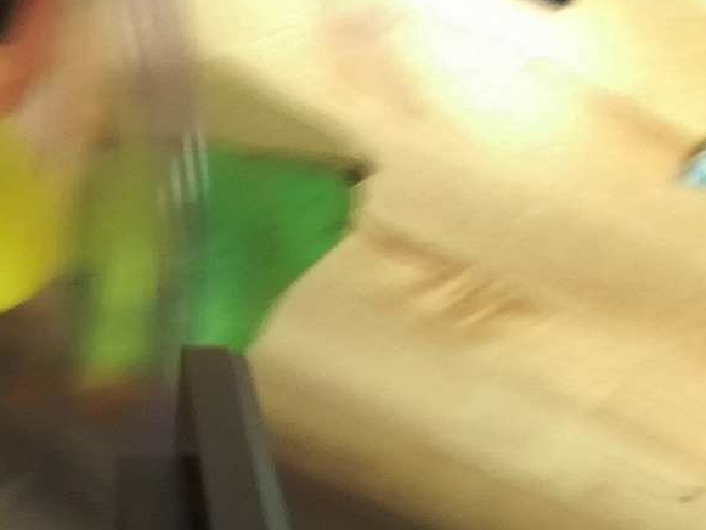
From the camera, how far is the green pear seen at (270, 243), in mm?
Around 389 mm
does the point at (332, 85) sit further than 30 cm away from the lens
Yes
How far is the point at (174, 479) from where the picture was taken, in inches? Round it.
Around 5 in
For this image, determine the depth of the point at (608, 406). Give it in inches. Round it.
Around 19 in
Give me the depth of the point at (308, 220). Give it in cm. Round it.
Around 40 cm
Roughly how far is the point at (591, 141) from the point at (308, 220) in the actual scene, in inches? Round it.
Around 4 in
